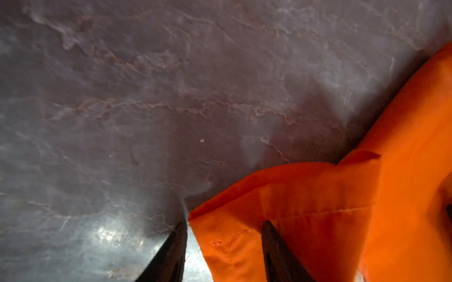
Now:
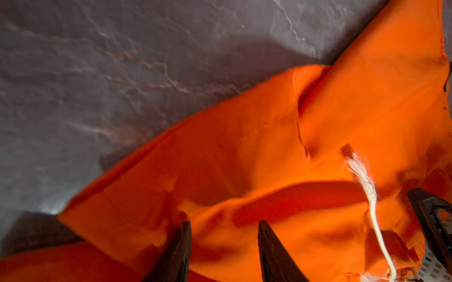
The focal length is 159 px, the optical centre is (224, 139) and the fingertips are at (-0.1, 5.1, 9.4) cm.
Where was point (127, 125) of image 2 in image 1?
[132, 265]
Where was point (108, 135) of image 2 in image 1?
[116, 275]
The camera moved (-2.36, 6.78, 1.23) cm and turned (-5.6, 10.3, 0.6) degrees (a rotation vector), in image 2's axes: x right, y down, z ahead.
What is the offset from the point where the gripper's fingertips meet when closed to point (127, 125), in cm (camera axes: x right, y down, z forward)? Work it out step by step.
In image 1: (132, 265)
Lens distortion: small
Corrected for the turn = (132, 265) rotated by (5.6, -10.3, -0.6) degrees = (99, 256)
Disparity in y = 256 - 125 = 131 px
Pixels from centre = 256 - 139 = 117 px
Depth = (focal length * move down - pixels from centre * move ahead) / disparity = (159 * 6.78 - 117 * 1.23) / 131 = (1078.02 - 143.91) / 131 = 934.11 / 131 = 7.1 cm
Right of the camera = (x - centre x) * depth / focal length = (127 - 224) * 7.1 / 159 = -4.3 cm
Down from the camera = (y - centre y) * depth / focal length = (125 - 139) * 7.1 / 159 = -0.6 cm
From the fingertips = (right, down, depth) - fingertips = (-4.3, -0.6, 7.1) - (-0.1, 5.1, 9.4) = (-4.2, -5.7, -2.3) cm
Between the fingers? no
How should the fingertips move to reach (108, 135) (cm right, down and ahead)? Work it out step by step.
In image 1: (116, 275)
Lens distortion: small
Corrected for the turn = (116, 275) rotated by (5.6, -10.3, -0.6) degrees = (81, 269)
Disparity in y = 269 - 135 = 134 px
Pixels from centre = 269 - 139 = 130 px
Depth = (focal length * move down - pixels from centre * move ahead) / disparity = (159 * 6.78 - 130 * 1.23) / 134 = (1078.02 - 159.9) / 134 = 918.12 / 134 = 6.9 cm
Right of the camera = (x - centre x) * depth / focal length = (108 - 224) * 6.9 / 159 = -5.0 cm
Down from the camera = (y - centre y) * depth / focal length = (135 - 139) * 6.9 / 159 = -0.2 cm
From the fingertips = (right, down, depth) - fingertips = (-5.0, -0.2, 6.9) - (-0.1, 5.1, 9.4) = (-4.9, -5.3, -2.5) cm
Between the fingers? no
